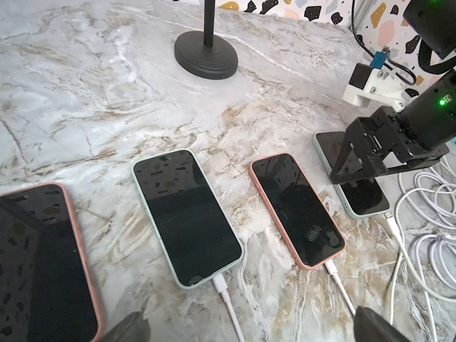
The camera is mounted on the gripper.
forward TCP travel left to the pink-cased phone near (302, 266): 121 mm
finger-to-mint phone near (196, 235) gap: 139 mm
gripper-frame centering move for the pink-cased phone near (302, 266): Right 58 mm, down 84 mm
